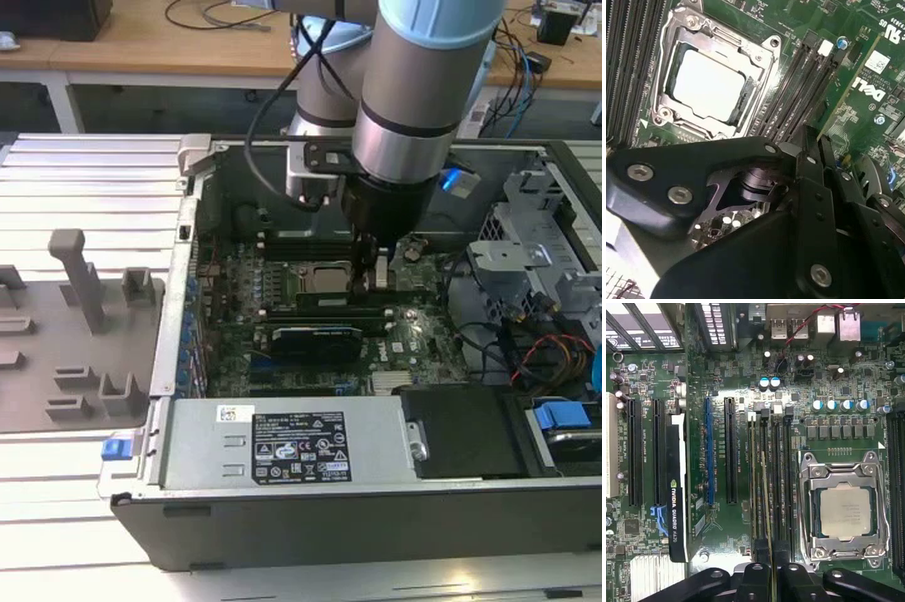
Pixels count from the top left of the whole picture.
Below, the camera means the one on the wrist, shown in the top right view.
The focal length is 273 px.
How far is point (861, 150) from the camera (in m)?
0.217
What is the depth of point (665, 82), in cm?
19.1
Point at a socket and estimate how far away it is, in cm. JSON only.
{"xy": [708, 79], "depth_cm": 18.6}
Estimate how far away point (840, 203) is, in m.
0.113
